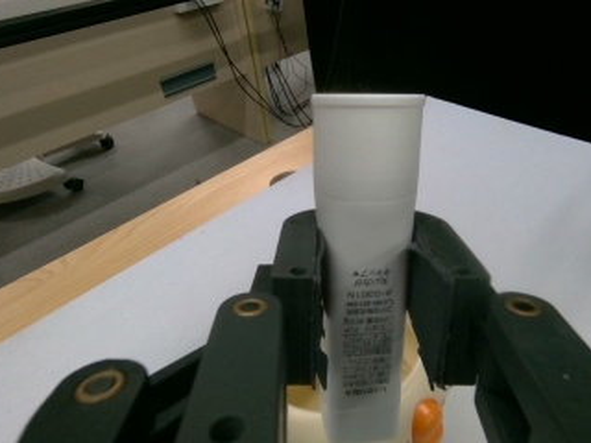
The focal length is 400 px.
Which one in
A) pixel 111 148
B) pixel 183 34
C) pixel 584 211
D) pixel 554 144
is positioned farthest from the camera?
pixel 111 148

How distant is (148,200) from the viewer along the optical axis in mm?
1562

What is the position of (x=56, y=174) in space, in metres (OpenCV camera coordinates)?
(-0.916, -0.181, 1.592)

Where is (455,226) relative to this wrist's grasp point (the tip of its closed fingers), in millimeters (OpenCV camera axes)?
(129, -3, 243)

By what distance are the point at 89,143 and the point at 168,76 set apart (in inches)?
30.29

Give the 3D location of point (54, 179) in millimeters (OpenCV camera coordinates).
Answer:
(-924, -160, 1593)

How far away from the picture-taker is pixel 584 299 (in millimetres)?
279

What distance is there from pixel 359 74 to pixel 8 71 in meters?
1.003

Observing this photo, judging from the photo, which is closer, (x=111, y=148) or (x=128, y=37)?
(x=128, y=37)

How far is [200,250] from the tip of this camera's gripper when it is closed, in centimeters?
27.9

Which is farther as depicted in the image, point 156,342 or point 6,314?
point 6,314

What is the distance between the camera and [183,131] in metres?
1.980

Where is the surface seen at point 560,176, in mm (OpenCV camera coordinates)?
(271, -46, 392)

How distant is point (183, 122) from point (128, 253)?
176.6cm

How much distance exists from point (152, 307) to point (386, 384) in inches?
10.50

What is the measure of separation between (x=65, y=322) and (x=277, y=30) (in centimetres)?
148.4

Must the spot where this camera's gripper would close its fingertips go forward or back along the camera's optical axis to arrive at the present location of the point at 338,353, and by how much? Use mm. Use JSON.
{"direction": "back", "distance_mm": 19}

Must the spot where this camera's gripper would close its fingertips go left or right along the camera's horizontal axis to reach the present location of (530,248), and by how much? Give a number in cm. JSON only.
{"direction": "right", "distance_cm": 18.2}

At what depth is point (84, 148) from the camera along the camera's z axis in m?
1.956

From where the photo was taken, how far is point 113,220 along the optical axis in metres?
1.485

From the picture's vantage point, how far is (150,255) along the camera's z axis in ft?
1.224

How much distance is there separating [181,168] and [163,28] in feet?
1.864

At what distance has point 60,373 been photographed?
290mm

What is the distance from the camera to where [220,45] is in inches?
57.29

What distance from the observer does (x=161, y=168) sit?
1.727m

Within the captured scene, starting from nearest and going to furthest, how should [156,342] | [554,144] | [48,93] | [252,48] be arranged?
[156,342] < [554,144] < [48,93] < [252,48]

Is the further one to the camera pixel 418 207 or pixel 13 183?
pixel 13 183
